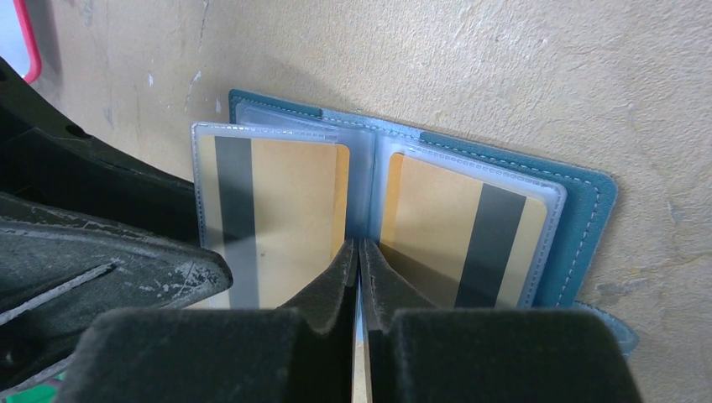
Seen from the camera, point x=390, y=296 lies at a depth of 9 cm.
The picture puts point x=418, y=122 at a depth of 12 cm.
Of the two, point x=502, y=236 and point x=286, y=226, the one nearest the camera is point x=502, y=236.
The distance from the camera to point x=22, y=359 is 12 cm.
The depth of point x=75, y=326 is 12 cm.
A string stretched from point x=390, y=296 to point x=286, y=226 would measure 7 cm.
